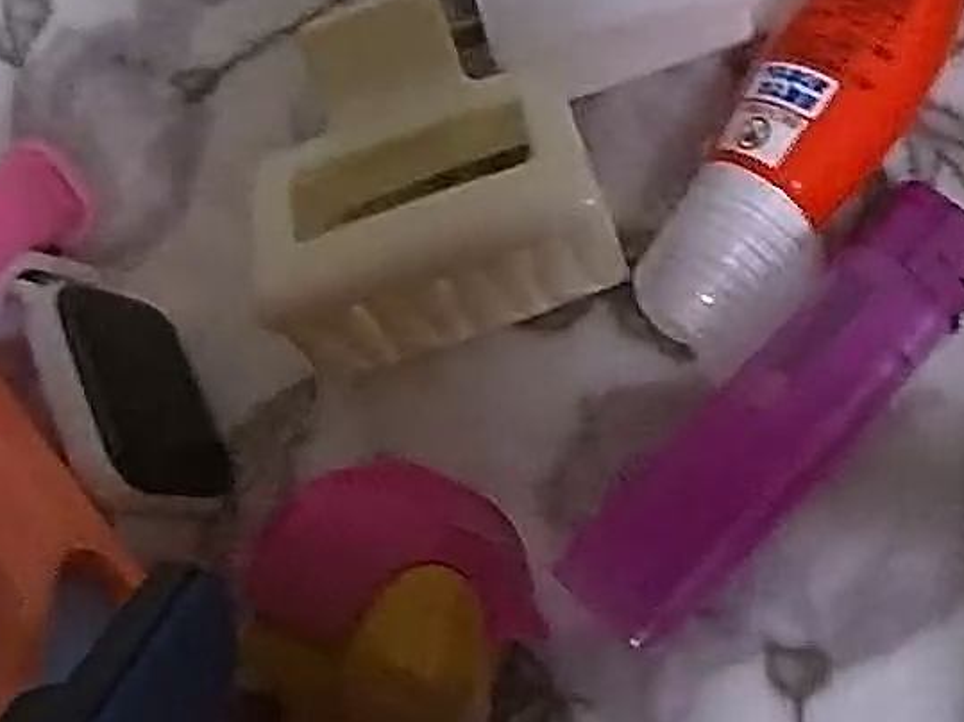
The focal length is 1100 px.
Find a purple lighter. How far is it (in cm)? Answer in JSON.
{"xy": [782, 422], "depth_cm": 15.2}
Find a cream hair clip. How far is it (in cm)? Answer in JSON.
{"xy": [424, 208], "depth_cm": 15.0}
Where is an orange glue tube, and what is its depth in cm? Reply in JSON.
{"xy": [818, 118], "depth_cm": 15.9}
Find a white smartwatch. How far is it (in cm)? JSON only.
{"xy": [138, 386], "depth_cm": 15.9}
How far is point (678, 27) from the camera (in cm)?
17.4
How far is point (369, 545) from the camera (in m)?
0.127
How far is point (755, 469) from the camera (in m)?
0.150
